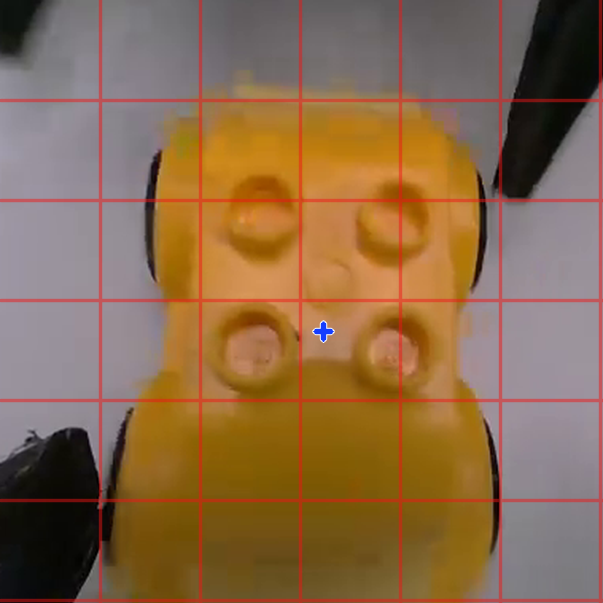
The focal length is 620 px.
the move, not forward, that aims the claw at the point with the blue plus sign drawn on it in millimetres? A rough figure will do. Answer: Roughly 10 mm left and 26 mm up.
